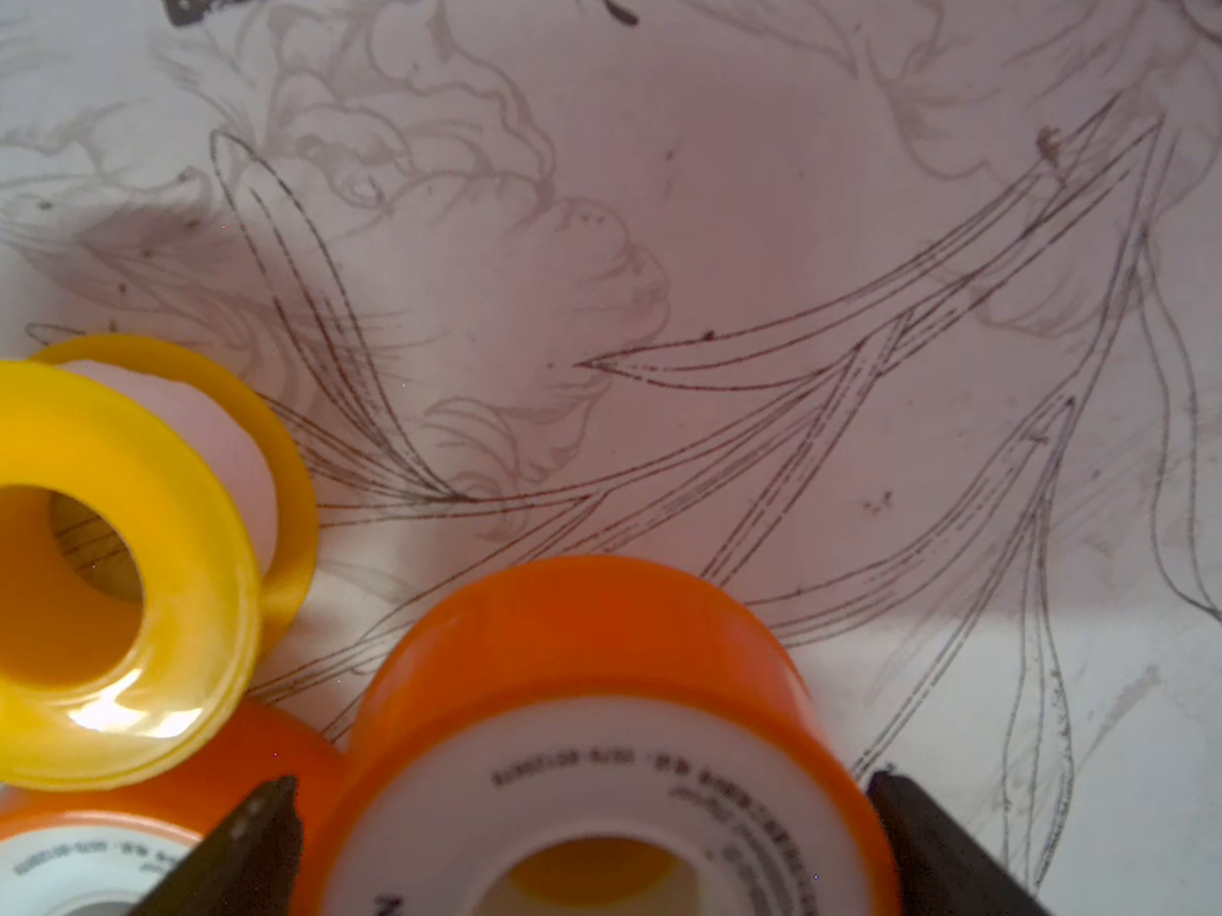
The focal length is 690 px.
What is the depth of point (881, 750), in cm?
12.8
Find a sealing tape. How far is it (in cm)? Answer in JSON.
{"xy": [582, 668], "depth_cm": 7.2}
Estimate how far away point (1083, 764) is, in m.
0.13
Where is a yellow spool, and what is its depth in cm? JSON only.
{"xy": [55, 685], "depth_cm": 9.6}
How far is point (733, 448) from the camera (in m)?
0.12
